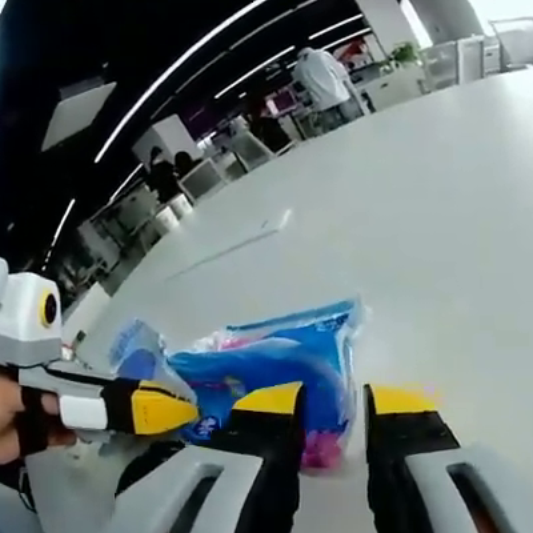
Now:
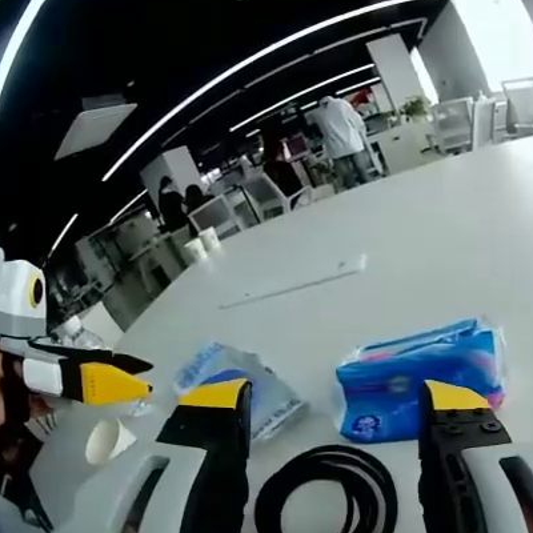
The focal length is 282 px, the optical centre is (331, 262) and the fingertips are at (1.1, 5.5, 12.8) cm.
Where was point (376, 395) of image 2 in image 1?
[219, 394]
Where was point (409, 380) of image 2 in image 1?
[242, 381]
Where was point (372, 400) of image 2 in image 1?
[215, 399]
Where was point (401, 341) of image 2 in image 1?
[266, 324]
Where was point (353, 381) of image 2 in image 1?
[193, 376]
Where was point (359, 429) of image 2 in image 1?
[197, 432]
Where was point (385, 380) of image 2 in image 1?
[222, 378]
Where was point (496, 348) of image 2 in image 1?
[339, 350]
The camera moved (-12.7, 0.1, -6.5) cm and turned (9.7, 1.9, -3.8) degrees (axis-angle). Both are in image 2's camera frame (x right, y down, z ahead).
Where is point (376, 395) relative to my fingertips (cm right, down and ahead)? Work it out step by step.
Same point in image 1: (219, 394)
Lens distortion: too large to triangulate
Estimated depth ≈ 21.3 cm
Right of the camera ≈ 3.7 cm
Down from the camera ≈ 11.0 cm
Offset = (right, down, depth) - fingertips = (3.7, 11.0, 21.3) - (1.1, 5.5, 12.8) = (2.6, 5.5, 8.5) cm
Would the fingertips close on that exact spot? no
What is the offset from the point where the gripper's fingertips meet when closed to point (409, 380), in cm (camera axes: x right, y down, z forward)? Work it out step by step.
Same point in image 1: (242, 381)
Lens distortion: too large to triangulate
Estimated depth ≈ 20.8 cm
Right of the camera ≈ 6.4 cm
Down from the camera ≈ 9.6 cm
Offset = (right, down, depth) - fingertips = (6.4, 9.6, 20.8) - (1.1, 5.5, 12.8) = (5.3, 4.1, 8.0) cm
Would the fingertips close on that exact spot? no
